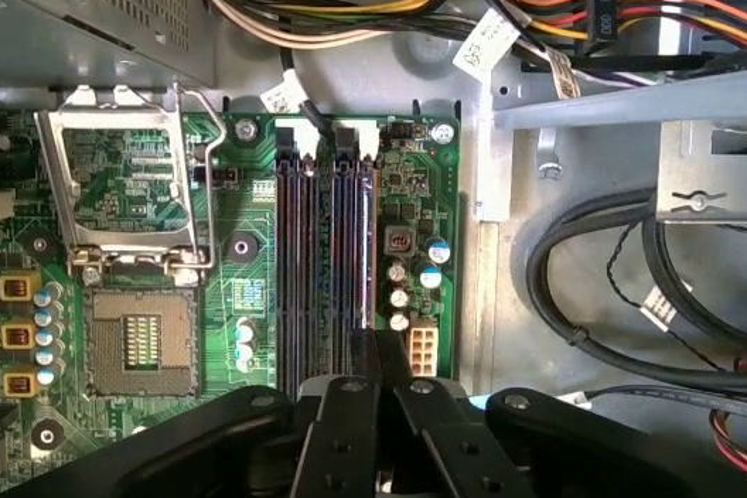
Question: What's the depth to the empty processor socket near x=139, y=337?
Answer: approximately 210 millimetres

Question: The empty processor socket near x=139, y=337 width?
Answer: approximately 39 millimetres

